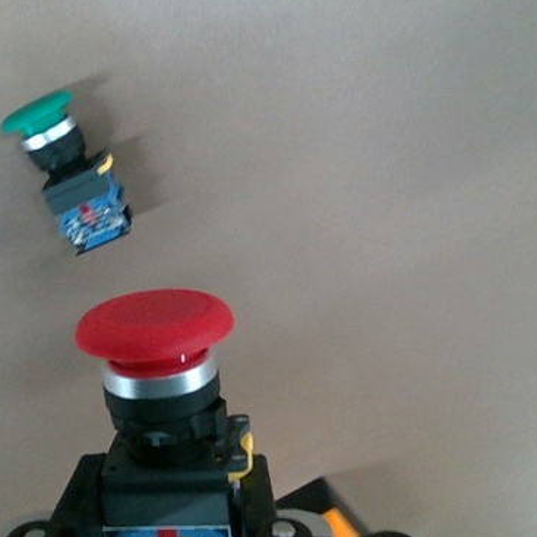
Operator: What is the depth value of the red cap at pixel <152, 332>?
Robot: 14.0 cm
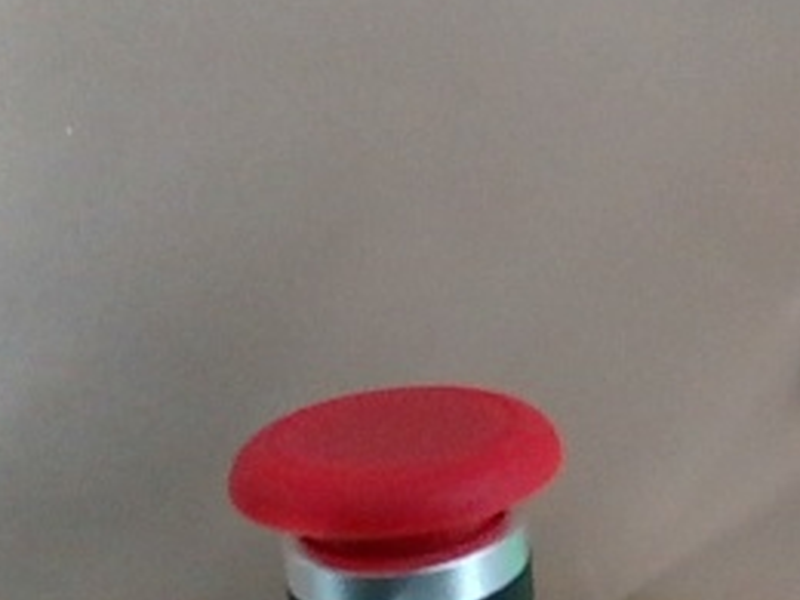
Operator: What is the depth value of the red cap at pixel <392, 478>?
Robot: 14.0 cm
